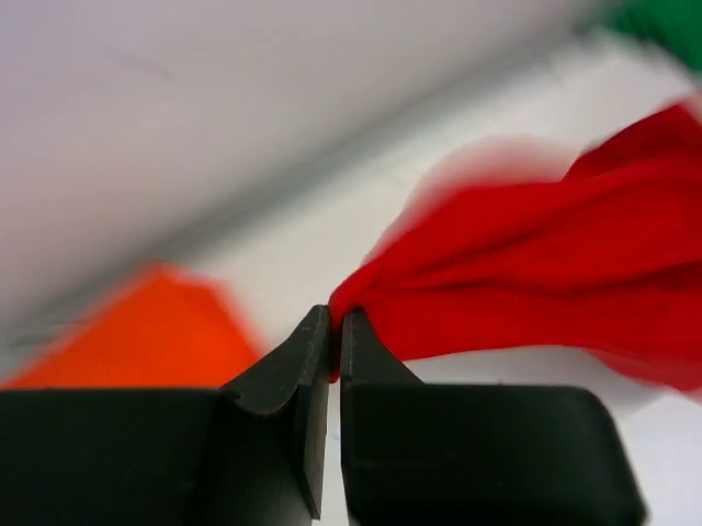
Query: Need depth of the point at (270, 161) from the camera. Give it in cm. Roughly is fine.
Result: 46 centimeters.
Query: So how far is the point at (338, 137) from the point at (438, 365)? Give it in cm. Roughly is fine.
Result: 27 centimeters.
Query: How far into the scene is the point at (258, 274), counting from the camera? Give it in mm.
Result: 475 millimeters.
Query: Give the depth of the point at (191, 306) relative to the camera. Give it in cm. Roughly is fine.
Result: 42 centimeters.
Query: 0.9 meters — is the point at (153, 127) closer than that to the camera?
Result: Yes.
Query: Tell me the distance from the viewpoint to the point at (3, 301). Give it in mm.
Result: 449 millimeters.
